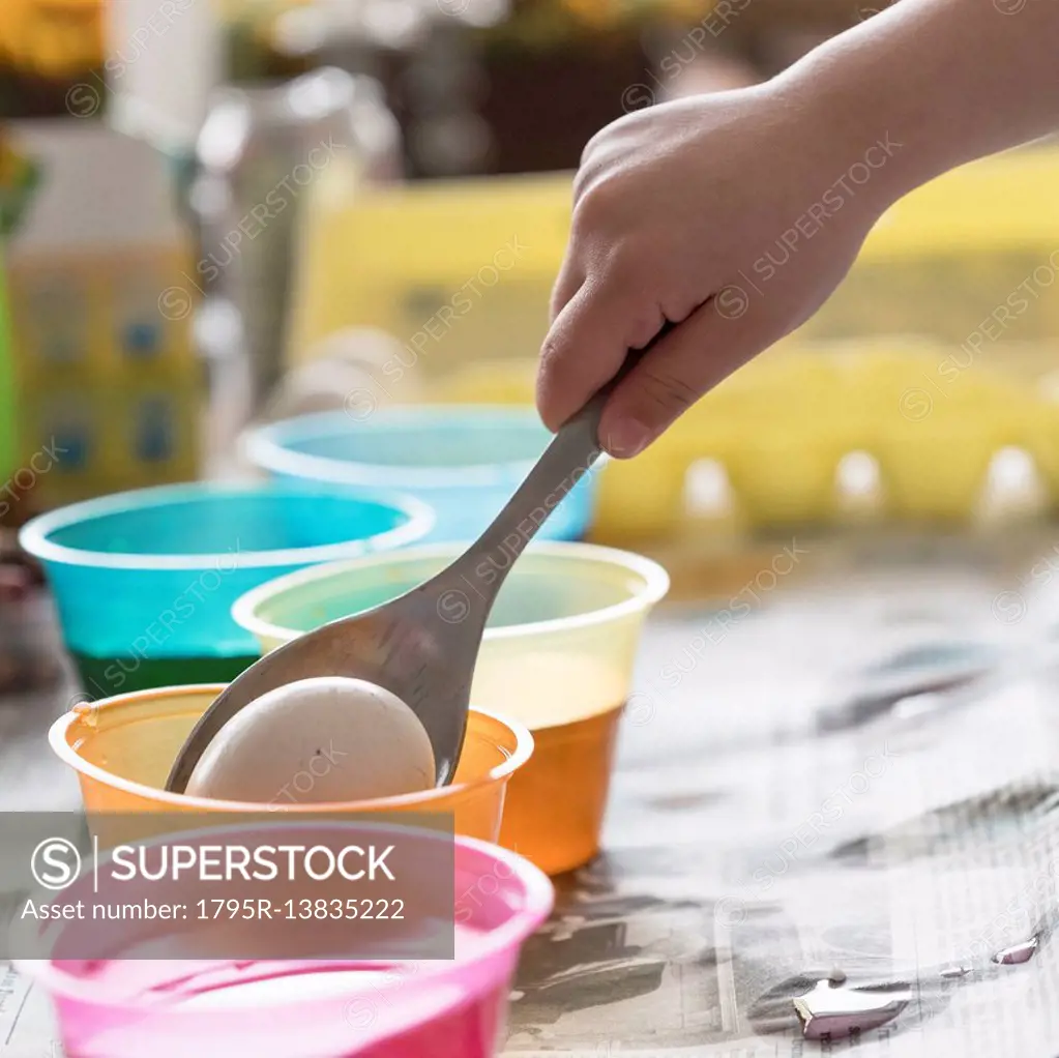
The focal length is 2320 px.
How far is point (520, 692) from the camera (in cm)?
53.4
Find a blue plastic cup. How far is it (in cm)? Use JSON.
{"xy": [192, 568], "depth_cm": 56.6}
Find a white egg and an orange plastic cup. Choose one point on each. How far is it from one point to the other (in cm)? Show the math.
White egg: pixel (318, 747), depth ≈ 44.6 cm
Orange plastic cup: pixel (171, 714), depth ≈ 49.8 cm
Offset across the image ≈ 3.6 cm
Depth offset = 49.8 - 44.6 = 5.2 cm
Straight-line distance = sqrt(offset across the image^2 + depth offset^2) = sqrt(3.6^2 + 5.2^2) = 6.3 cm
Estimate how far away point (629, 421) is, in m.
0.484
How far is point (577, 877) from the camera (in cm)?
53.5
